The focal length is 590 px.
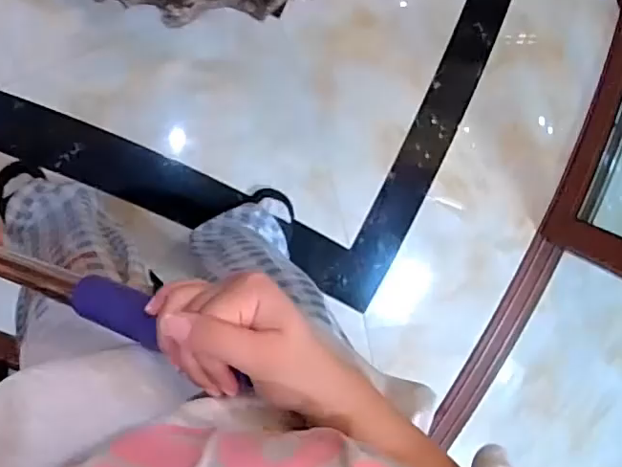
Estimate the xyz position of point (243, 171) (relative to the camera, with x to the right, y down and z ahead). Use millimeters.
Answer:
(-139, -131, 1251)

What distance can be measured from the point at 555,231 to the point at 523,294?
210 mm

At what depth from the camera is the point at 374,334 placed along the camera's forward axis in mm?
1529

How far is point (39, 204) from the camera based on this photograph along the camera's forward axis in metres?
1.04

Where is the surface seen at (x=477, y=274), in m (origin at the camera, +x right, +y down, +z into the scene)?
(0.464, 0.087, 1.580)

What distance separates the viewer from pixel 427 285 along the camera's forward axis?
59.37 inches

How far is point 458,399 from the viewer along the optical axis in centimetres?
162.0

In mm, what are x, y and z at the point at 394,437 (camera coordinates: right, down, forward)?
(52, 111, 321)

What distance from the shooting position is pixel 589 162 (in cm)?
154.5

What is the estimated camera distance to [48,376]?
29.1cm

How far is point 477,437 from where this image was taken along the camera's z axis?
2.07m

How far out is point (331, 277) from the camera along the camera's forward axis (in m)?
1.41

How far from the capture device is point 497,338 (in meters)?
1.64
